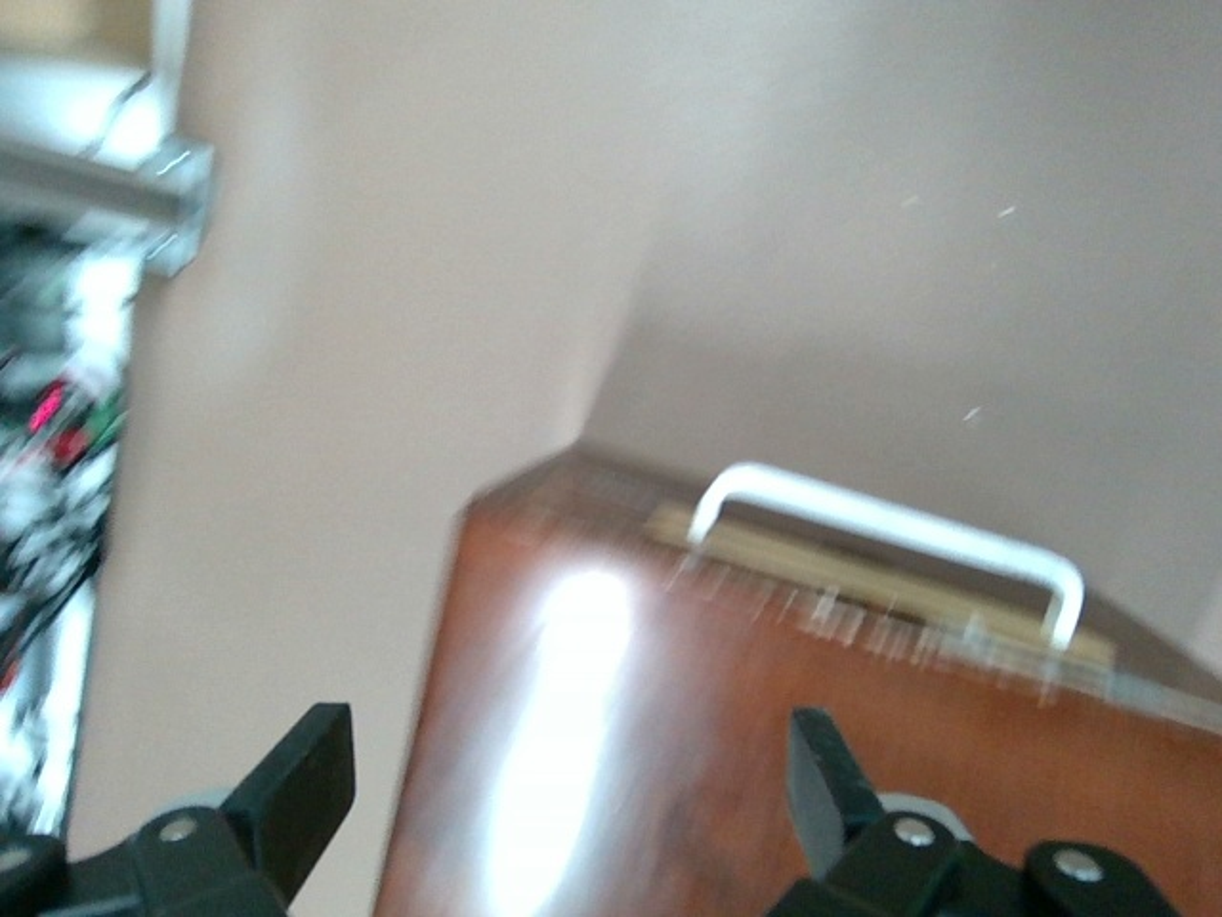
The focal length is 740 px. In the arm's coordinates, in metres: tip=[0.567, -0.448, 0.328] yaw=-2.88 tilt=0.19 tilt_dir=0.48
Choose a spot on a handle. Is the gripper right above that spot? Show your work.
Handle: pixel (749, 482)
Going straight down, the gripper lands at: (650, 585)
Gap right in the picture ≈ 0.036 m
Gap up in the picture ≈ 0.032 m
Picture right, in the arm's axes = (cos(yaw), sin(yaw)) = (cos(-2.88), sin(-2.88)) = (-0.966, -0.259)
Picture up, in the arm's axes = (-sin(yaw), cos(yaw)) = (0.259, -0.966)
Move = gap right · picture right + gap up · picture up = 0.036 · (-0.966, -0.259) + 0.032 · (0.259, -0.966) = (-0.026, -0.040) m
Target = tip + move = (0.567, -0.448) + (-0.026, -0.040) = (0.541, -0.488) m
Length of the move = √((-0.026)² + (-0.040)²) = 0.048 m
Lined up (within 0.02 m)? 0.048 ≥ 0.02, so no
